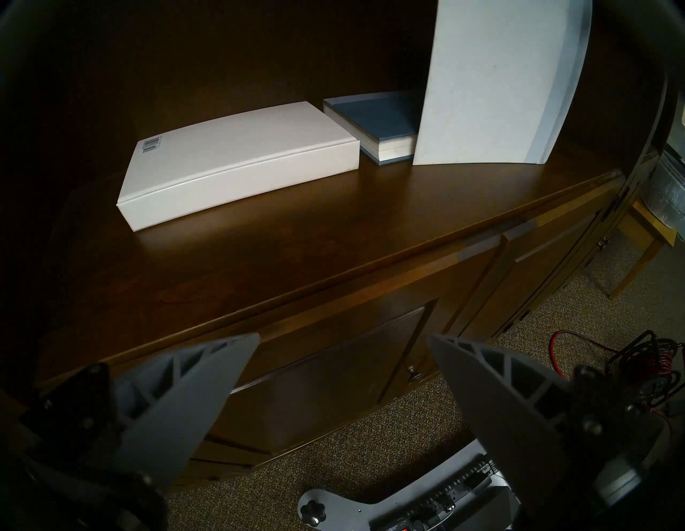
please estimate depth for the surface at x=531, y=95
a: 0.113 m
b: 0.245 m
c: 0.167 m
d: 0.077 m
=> b
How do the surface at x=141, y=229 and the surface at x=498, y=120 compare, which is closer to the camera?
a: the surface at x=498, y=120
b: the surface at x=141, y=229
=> b
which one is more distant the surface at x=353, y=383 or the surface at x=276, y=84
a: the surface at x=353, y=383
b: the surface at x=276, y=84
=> a
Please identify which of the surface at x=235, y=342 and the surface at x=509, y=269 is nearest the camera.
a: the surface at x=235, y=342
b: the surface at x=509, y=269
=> a
